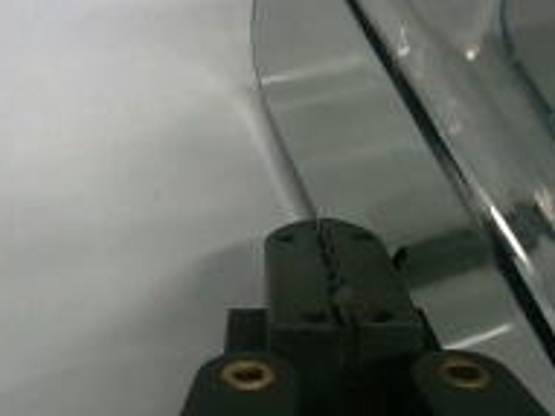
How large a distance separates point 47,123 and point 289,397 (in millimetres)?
81

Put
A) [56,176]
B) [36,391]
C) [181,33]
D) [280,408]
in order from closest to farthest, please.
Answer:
[280,408] → [36,391] → [56,176] → [181,33]

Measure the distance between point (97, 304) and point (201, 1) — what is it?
0.075 metres

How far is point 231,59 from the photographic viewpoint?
131 mm

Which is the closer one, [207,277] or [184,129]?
[207,277]

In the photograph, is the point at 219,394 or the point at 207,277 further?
the point at 207,277

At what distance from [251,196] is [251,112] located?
2.1 centimetres

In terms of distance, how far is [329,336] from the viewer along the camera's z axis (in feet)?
0.242

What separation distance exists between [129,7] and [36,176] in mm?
47

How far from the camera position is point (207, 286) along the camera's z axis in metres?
0.105

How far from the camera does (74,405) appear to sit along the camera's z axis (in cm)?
9.6

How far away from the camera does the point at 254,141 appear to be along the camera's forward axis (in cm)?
11.4

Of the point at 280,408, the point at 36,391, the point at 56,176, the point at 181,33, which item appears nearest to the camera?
the point at 280,408

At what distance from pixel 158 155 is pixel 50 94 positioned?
0.084ft

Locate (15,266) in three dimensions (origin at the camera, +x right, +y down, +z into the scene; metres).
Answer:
(-0.045, 0.010, 0.107)

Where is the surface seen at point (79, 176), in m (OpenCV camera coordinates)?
(-0.037, -0.006, 0.118)

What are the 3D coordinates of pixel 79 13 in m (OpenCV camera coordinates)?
(-0.043, -0.042, 0.138)

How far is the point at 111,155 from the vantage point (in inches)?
4.76

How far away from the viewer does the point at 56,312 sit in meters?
0.103

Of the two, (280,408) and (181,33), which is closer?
(280,408)

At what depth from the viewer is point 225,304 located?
99mm

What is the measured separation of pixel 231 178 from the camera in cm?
11.3
